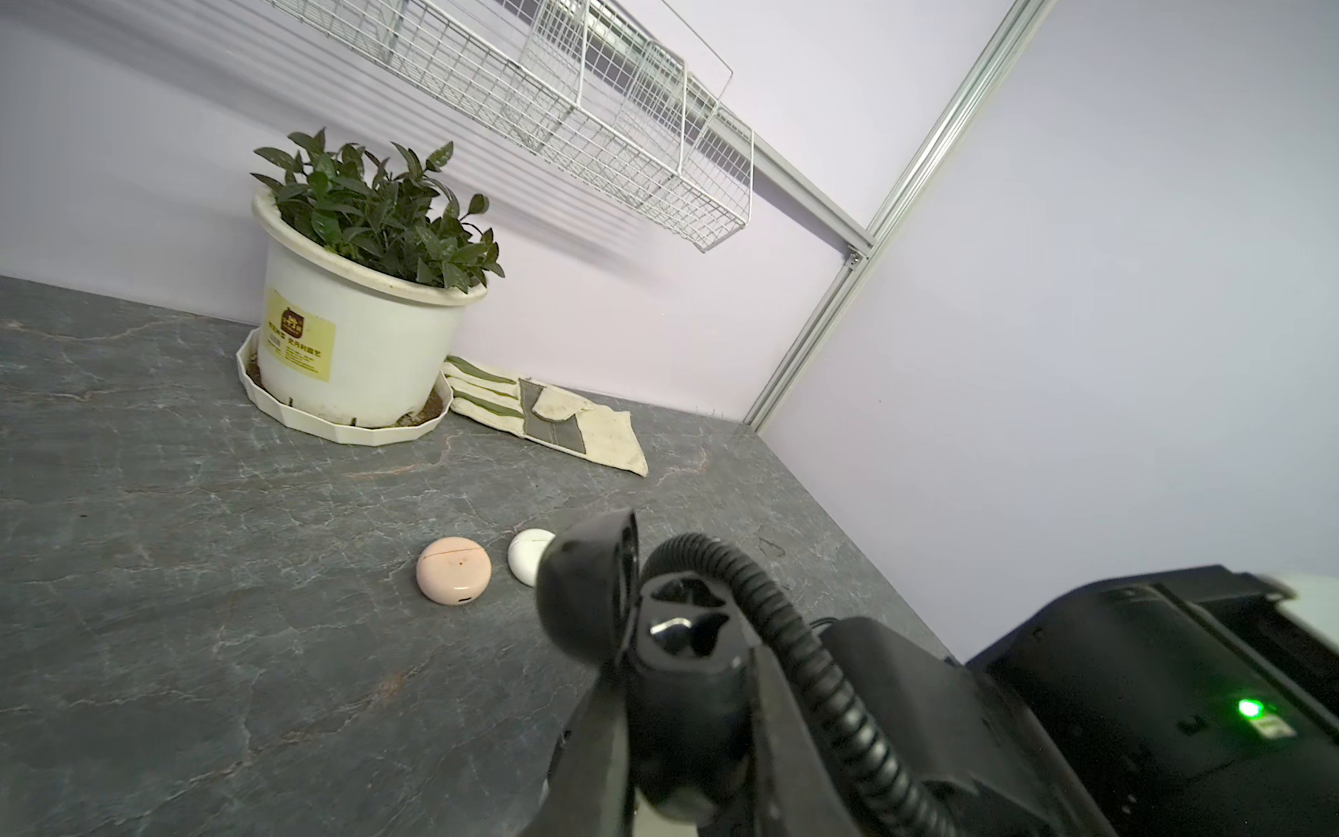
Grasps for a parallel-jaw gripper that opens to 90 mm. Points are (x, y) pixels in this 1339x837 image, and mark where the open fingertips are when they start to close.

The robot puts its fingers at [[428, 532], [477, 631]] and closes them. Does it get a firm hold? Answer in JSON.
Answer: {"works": true}

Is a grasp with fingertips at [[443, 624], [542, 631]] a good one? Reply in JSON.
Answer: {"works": false, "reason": "misses"}

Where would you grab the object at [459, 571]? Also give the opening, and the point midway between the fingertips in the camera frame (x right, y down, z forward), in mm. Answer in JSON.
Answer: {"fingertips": [[400, 561], [499, 594]], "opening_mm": 71, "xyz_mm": [-164, 113, 340]}

